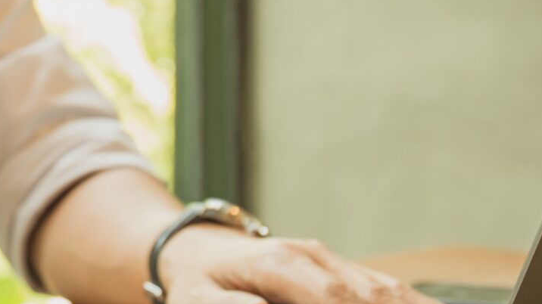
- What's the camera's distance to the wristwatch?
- 1.18 metres
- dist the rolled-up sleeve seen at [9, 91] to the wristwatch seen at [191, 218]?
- 0.27 metres
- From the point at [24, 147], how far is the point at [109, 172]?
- 0.08 metres
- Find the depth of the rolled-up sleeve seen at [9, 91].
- 1.42 metres
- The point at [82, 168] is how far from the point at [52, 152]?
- 0.04 metres
